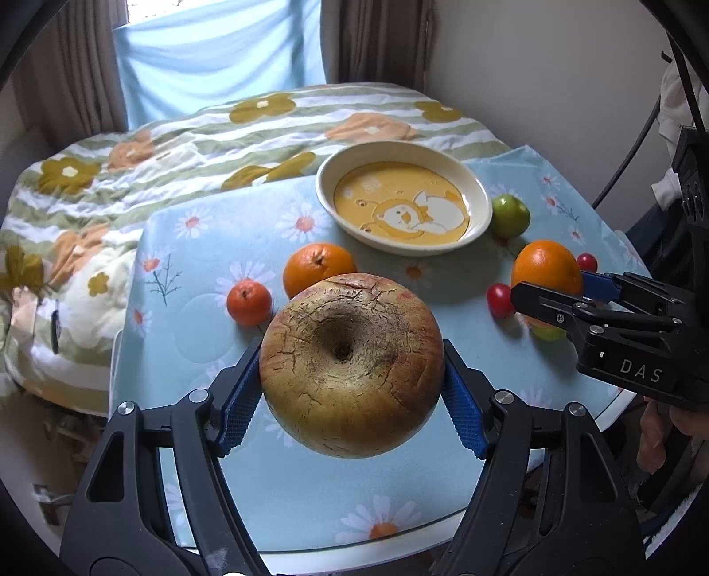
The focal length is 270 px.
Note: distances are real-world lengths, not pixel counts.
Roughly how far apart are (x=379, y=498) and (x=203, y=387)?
16.0 cm

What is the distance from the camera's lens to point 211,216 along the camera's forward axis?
29.6 cm

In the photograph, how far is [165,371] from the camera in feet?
0.608

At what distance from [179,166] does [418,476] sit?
0.918 m

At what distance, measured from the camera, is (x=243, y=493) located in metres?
0.136

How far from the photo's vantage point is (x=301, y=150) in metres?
0.710

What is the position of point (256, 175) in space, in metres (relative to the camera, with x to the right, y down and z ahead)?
(-0.245, -0.241, 0.631)

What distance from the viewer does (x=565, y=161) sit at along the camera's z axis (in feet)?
2.264

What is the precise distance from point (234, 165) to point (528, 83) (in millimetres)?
1071

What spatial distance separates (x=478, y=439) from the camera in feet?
0.203

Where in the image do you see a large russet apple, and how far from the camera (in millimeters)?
[352,366], 79 millimeters

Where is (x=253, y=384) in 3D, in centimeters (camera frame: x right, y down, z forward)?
(-3.5, 4.0, 8.6)

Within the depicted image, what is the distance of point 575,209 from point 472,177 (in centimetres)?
23.9

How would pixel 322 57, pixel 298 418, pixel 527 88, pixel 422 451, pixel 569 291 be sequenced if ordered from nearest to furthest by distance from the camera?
pixel 298 418, pixel 569 291, pixel 422 451, pixel 527 88, pixel 322 57

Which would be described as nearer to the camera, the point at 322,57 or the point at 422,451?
the point at 422,451

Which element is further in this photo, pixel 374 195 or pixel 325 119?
pixel 325 119

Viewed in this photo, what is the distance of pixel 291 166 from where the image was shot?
617 mm

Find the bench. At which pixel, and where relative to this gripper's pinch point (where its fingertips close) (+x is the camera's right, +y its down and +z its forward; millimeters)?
(310, 501), offset (-30, 127, 8)

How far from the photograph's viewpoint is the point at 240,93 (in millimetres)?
1147
